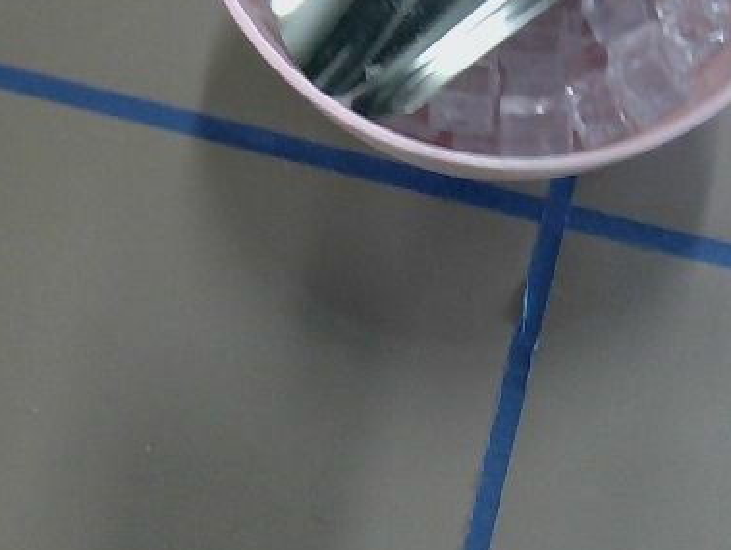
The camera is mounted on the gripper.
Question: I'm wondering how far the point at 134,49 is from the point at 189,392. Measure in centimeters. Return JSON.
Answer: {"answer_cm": 14.1}

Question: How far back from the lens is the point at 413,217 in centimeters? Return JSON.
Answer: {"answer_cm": 36.1}

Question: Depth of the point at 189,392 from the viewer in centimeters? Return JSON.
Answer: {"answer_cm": 35.3}

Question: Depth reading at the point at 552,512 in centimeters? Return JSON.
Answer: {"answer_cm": 34.0}

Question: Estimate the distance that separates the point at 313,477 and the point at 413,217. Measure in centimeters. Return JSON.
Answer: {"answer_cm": 11.1}

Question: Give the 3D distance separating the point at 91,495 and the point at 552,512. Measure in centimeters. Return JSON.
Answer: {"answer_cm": 17.9}

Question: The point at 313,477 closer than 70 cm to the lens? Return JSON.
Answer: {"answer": true}

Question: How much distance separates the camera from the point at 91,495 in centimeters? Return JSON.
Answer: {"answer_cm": 34.8}

